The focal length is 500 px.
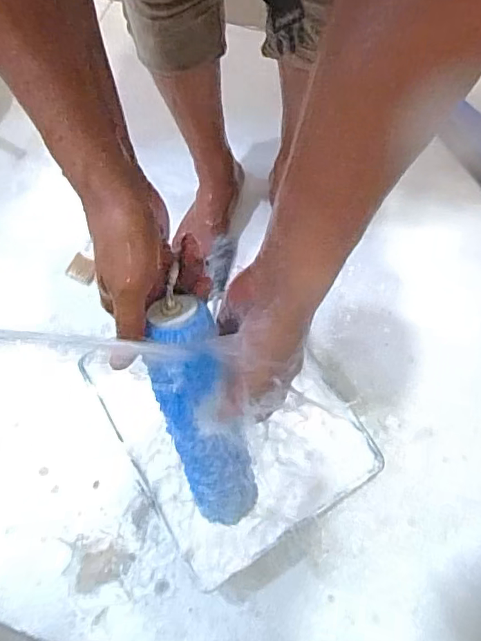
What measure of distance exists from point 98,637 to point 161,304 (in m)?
0.514

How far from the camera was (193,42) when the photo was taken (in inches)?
25.12

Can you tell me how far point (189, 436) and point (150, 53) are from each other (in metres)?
0.494

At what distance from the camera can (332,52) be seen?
307mm

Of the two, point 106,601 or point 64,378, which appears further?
point 64,378

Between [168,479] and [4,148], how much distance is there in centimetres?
69.9

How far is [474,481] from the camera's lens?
0.693m

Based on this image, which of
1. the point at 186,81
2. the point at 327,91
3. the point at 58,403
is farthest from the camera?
the point at 58,403

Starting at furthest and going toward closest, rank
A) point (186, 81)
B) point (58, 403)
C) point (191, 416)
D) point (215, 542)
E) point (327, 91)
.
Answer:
point (58, 403), point (186, 81), point (215, 542), point (191, 416), point (327, 91)

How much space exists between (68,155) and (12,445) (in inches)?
22.64

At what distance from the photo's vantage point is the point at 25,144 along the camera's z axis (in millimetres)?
944

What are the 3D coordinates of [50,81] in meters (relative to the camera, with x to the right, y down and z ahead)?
(-0.119, -0.150, 0.316)

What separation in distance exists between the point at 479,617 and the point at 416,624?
3.07 inches

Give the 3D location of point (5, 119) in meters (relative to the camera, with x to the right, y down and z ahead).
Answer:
(-0.452, -0.387, 0.967)

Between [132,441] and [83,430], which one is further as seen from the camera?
[83,430]

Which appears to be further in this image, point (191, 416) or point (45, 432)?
point (45, 432)

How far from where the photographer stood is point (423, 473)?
0.704m

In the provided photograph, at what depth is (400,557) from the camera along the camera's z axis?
2.179 ft

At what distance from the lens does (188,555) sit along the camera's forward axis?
0.627 metres

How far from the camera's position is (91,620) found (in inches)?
25.71

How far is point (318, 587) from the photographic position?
0.663 m

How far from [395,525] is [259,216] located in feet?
1.751

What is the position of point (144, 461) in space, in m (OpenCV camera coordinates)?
(-0.129, 0.189, 0.676)
